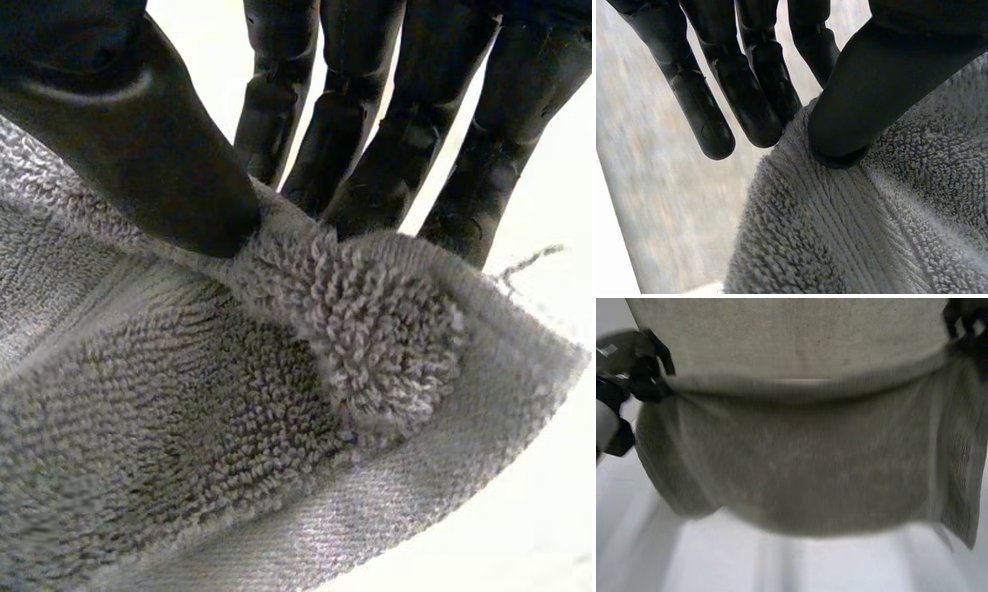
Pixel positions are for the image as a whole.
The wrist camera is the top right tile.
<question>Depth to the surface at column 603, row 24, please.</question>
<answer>Roughly 63.6 centimetres.</answer>
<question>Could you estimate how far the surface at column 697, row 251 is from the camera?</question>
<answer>Roughly 67.5 centimetres.</answer>
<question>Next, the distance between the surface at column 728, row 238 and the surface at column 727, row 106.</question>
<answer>Roughly 32.3 centimetres.</answer>
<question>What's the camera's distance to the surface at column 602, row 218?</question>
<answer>Roughly 62.3 centimetres.</answer>
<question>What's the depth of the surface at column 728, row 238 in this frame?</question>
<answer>Roughly 68.5 centimetres.</answer>
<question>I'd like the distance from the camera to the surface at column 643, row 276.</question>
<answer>Roughly 65.7 centimetres.</answer>
